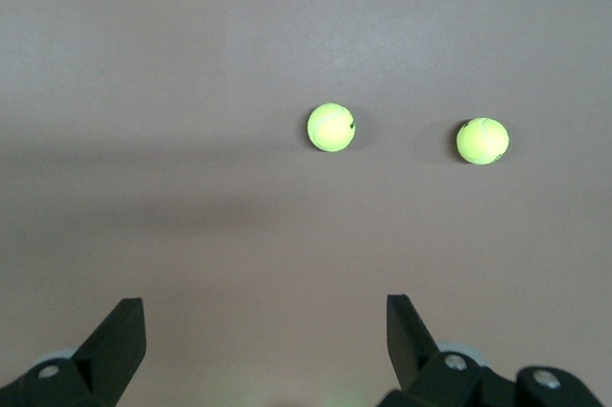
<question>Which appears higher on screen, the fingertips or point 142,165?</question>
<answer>Point 142,165 is higher in the picture.</answer>
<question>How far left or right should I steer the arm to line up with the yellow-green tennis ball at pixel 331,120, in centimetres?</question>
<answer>I need to move sideways to line up with the yellow-green tennis ball at pixel 331,120, and the move is 7 centimetres right.</answer>
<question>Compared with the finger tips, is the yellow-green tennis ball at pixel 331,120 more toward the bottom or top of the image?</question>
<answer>The yellow-green tennis ball at pixel 331,120 is nearer the top of the image than the finger tips.</answer>
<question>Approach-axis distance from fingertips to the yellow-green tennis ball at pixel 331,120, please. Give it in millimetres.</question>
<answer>To be level with the yellow-green tennis ball at pixel 331,120, the gripper must still advance 400 millimetres.</answer>
